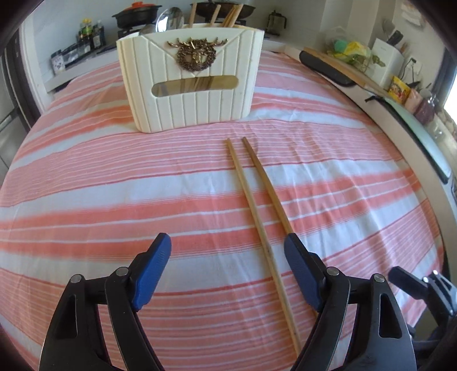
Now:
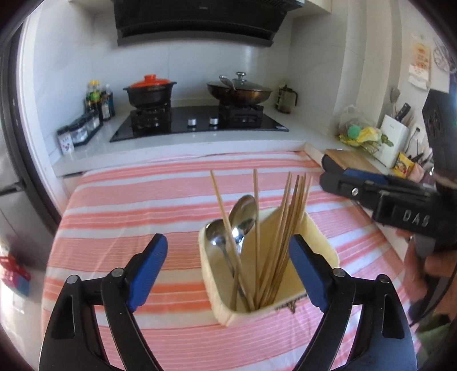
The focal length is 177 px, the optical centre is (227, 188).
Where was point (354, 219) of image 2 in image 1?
[330, 94]
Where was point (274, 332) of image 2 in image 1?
[199, 141]
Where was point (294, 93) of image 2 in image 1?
[283, 17]
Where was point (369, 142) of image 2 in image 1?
[358, 57]
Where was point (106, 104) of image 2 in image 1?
[97, 35]
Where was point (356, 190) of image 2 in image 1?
moved
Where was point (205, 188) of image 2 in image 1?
hidden
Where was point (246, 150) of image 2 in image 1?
hidden
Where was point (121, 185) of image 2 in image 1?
[99, 74]
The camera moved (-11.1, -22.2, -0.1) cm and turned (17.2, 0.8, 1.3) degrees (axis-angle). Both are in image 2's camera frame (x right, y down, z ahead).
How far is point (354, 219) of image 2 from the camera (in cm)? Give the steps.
In image 1: (330, 94)
Lens distortion: too large to triangulate
Estimated depth ≈ 40.9 cm
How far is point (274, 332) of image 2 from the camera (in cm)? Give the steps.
In image 1: (199, 141)
Lens distortion: too large to triangulate
Estimated depth ≈ 20.5 cm
